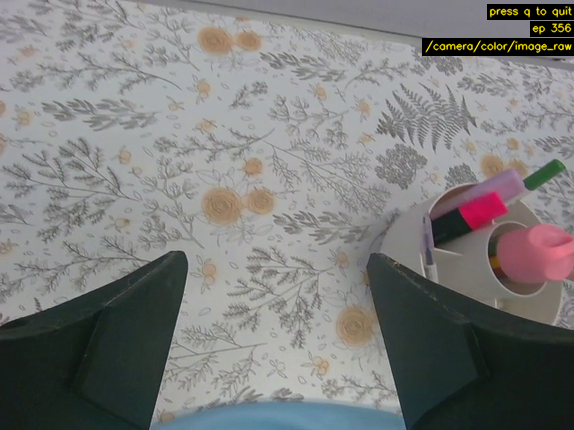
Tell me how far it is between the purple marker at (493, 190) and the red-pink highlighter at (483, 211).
2.0 cm.
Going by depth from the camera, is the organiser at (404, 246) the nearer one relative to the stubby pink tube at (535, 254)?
No.
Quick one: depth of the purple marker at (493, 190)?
29.6 cm.
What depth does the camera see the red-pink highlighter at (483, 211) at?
29.6 cm.
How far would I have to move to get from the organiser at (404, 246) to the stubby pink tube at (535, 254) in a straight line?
9.7 cm.
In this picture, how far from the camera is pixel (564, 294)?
42.7 cm.
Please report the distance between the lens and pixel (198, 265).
33.7 cm.
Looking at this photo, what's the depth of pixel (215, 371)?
31.5 cm.
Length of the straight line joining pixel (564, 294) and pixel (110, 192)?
53.3 cm.
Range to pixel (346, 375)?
34.2 cm.
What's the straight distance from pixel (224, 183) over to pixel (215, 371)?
18.1 cm.
